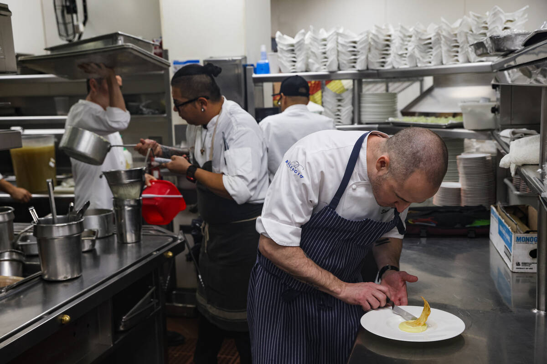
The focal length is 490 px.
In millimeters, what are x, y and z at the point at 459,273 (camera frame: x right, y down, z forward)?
(783, 386, 2057)

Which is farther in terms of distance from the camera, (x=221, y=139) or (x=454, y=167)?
(x=454, y=167)

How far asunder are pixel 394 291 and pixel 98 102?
2479mm

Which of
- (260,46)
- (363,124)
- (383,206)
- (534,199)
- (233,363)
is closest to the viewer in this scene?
(383,206)

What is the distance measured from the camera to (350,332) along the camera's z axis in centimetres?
163

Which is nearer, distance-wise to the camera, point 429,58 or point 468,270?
point 468,270

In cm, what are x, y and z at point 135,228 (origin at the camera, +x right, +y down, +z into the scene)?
(-70, 23, 246)

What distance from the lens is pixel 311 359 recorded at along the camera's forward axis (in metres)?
1.71

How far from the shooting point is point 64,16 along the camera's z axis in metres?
4.70

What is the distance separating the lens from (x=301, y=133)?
11.3 ft

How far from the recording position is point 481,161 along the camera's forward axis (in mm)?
3041

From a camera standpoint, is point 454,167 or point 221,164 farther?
point 454,167

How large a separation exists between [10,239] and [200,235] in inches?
57.0

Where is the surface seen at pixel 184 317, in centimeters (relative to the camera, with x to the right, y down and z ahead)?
(-76, 116, 418)

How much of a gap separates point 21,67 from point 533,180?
15.9ft

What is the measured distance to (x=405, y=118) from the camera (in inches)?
146

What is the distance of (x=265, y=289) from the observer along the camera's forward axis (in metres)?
1.72

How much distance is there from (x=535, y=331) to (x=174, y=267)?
332cm

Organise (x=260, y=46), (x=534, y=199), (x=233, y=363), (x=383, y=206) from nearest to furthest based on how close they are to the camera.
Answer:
(x=383, y=206)
(x=534, y=199)
(x=233, y=363)
(x=260, y=46)

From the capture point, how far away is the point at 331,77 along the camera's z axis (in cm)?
383

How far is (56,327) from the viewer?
1.66m

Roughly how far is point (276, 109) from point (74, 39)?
2.27 metres

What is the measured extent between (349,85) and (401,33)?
738 millimetres
